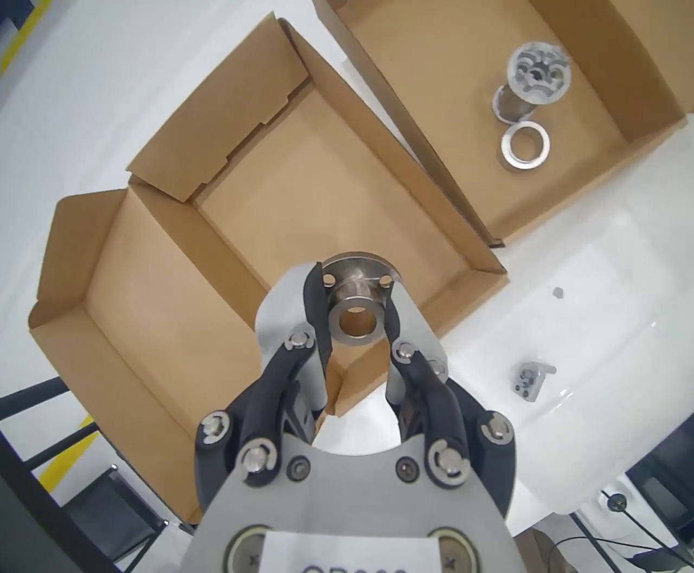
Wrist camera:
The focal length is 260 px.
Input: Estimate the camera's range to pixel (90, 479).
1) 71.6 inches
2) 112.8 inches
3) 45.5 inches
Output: 3) 45.5 inches
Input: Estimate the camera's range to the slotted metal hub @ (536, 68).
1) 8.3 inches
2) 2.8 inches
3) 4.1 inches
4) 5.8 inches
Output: 1) 8.3 inches
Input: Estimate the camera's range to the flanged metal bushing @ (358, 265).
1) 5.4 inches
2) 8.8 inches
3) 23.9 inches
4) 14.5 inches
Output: 1) 5.4 inches
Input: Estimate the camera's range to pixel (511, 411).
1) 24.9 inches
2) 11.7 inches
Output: 2) 11.7 inches
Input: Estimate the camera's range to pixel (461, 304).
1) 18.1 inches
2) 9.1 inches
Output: 2) 9.1 inches
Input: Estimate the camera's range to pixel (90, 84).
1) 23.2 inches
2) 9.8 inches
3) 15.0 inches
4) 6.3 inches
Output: 3) 15.0 inches
